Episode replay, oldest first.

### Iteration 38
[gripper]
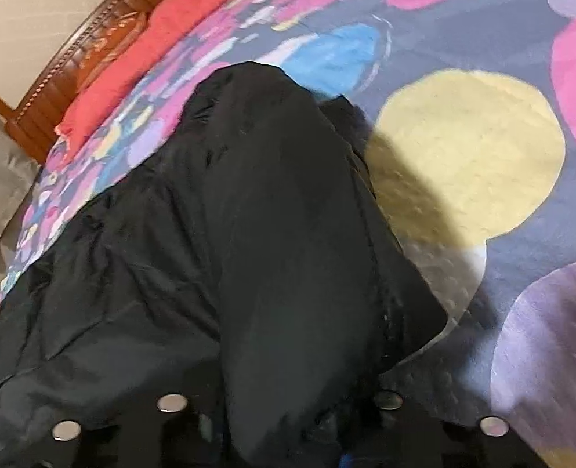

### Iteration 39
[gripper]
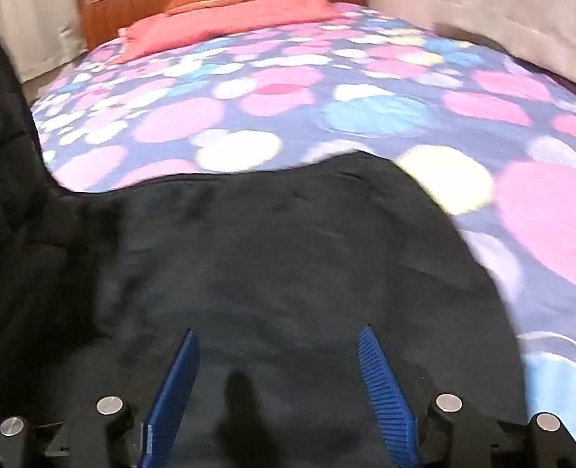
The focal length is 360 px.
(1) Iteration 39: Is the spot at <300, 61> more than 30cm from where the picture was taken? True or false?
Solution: True
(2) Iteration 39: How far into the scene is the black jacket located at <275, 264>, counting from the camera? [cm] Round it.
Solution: Roughly 20cm
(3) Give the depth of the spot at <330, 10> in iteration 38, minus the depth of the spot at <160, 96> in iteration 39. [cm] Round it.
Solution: -31cm
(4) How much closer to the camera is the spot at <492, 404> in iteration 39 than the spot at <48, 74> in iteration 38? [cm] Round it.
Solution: 118cm
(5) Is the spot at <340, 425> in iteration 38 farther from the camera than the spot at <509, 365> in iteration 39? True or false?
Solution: False
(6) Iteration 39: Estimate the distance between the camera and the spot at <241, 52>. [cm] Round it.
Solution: Roughly 84cm
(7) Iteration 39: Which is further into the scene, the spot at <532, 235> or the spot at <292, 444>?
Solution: The spot at <532, 235>
